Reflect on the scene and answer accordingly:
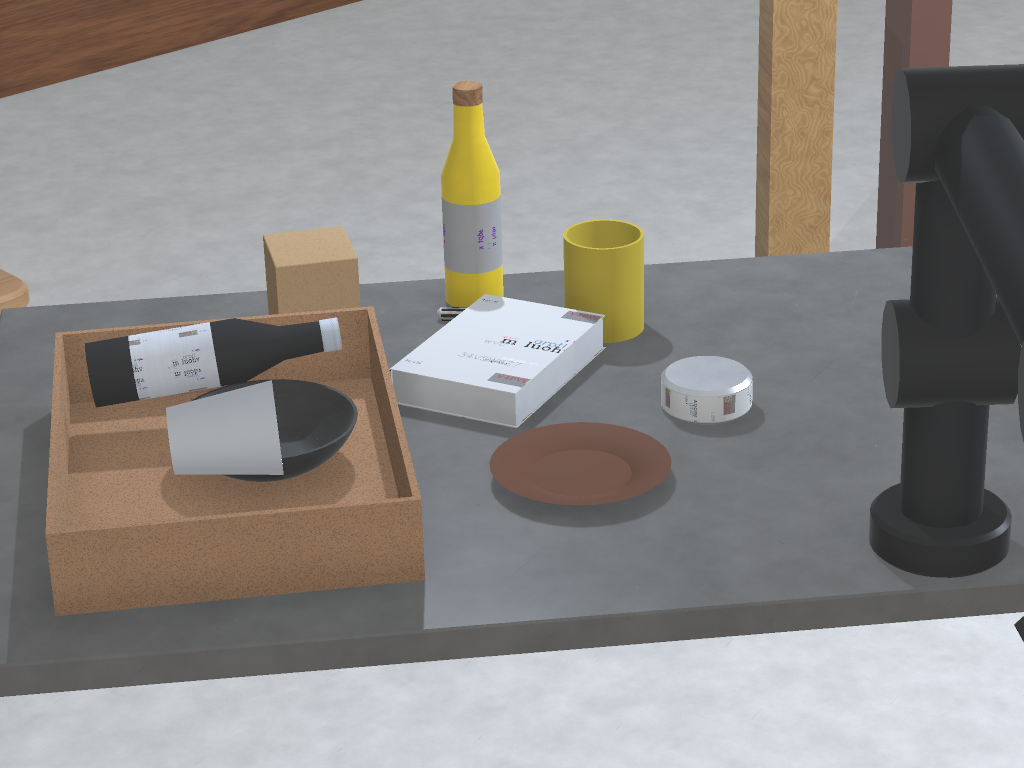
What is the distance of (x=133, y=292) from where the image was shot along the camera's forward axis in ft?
14.180

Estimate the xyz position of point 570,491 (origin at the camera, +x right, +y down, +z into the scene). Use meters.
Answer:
(0.051, 0.094, 2.114)

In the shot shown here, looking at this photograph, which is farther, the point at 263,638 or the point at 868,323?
the point at 868,323

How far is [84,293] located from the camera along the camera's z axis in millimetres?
4324

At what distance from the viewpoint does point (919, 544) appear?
1959 millimetres

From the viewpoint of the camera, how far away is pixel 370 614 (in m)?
1.941

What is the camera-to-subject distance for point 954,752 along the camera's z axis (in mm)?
2952

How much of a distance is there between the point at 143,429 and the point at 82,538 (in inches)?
13.13

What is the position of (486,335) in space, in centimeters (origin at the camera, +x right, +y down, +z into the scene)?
(-2.5, -4.7, 234.2)

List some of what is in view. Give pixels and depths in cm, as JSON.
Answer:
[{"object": "plate", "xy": [580, 463], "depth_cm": 216.2}, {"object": "book", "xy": [498, 360], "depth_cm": 228.9}]

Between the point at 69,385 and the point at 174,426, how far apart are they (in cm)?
30.3

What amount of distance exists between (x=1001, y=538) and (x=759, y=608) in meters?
0.209

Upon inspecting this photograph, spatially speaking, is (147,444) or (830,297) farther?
(830,297)

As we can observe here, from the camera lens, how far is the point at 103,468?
2179 mm

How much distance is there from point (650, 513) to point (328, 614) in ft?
1.015

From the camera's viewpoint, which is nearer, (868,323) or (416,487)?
(416,487)

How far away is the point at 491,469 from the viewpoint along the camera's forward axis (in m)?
2.133

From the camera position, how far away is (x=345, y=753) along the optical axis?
2984 mm
